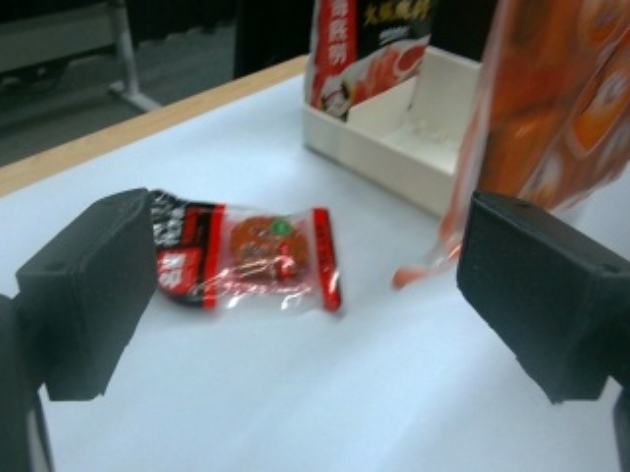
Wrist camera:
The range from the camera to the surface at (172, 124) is 48.3 centimetres.
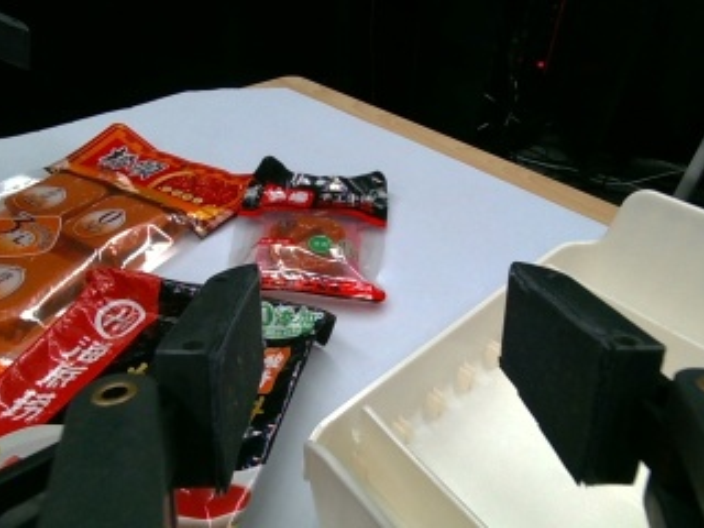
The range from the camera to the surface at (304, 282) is 30.8 centimetres.
